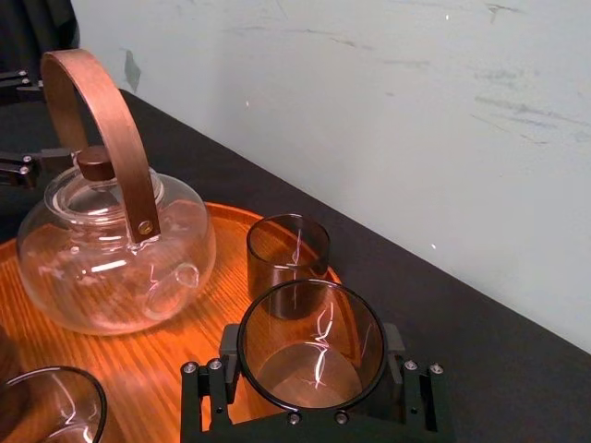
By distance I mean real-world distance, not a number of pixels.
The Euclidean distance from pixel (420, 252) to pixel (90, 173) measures 12 inches.
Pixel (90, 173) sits 9 inches from the camera.
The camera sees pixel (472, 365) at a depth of 11 inches.
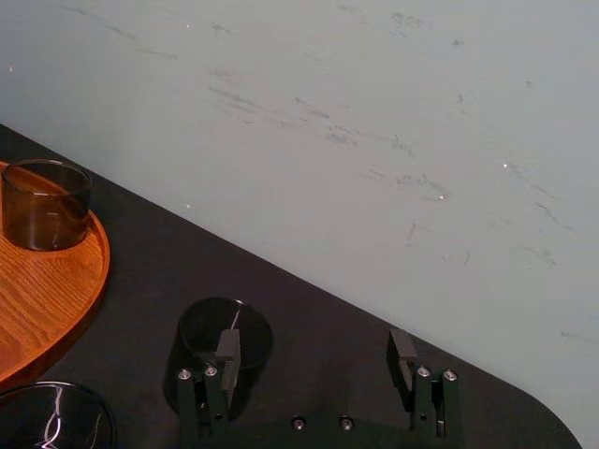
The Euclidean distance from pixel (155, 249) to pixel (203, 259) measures 2 inches.
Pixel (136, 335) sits 11 inches from the camera.
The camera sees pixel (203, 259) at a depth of 16 inches.
